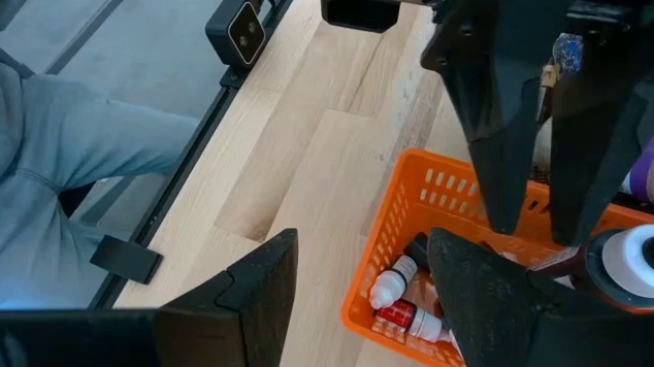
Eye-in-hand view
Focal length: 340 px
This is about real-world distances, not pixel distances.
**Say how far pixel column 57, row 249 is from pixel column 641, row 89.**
0.765 m

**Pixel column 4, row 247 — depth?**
0.554 m

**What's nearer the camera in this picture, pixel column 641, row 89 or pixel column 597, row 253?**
Pixel column 641, row 89

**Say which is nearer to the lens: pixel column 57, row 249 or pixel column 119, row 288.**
Pixel column 119, row 288

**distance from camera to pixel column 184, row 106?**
1.334 m

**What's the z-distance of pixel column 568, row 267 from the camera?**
0.162 m

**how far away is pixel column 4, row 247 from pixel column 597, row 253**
0.780 m

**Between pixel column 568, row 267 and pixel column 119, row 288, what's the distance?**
0.300 m

